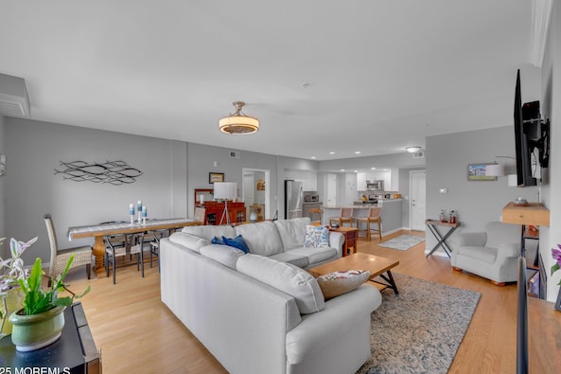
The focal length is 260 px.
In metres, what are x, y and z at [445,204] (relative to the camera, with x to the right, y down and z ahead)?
(3.27, 0.36, 5.20)

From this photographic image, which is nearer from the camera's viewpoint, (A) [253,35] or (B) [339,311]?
(B) [339,311]

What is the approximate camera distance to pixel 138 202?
17.6 feet

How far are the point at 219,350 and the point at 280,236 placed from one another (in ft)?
7.05

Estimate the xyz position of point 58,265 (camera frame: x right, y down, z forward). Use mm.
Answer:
(-3009, 1067, 3532)

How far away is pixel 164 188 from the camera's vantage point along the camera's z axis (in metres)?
5.99

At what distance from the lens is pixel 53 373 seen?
987 mm

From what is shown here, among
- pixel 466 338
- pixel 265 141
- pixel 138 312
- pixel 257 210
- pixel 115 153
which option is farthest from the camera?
pixel 257 210

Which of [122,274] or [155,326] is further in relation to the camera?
[122,274]

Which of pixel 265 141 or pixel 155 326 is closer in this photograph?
pixel 155 326

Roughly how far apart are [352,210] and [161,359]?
5840 mm

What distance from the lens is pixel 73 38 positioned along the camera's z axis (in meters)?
2.02

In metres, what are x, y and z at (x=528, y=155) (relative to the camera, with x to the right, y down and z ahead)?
(1.64, -0.20, 1.73)

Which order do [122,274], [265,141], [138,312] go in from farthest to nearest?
[265,141] → [122,274] → [138,312]

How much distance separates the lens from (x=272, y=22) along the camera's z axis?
72.2 inches

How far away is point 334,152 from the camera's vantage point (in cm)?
801

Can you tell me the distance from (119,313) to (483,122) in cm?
591

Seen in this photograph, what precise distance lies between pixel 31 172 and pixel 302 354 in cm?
538

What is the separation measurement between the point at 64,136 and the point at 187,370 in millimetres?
4809

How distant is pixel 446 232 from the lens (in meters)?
5.24

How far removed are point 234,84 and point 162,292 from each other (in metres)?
2.52

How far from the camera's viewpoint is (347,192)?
10.8 meters

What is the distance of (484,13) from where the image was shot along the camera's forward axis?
68.5 inches
